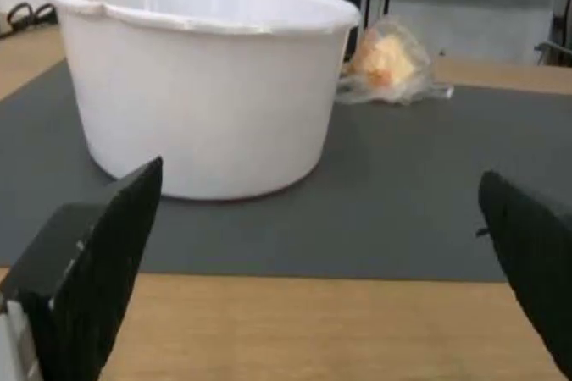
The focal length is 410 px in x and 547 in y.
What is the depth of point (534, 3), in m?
3.201
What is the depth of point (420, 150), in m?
0.385
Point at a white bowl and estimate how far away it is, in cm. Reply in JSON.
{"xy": [210, 75], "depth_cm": 22.8}
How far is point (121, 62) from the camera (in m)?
0.231
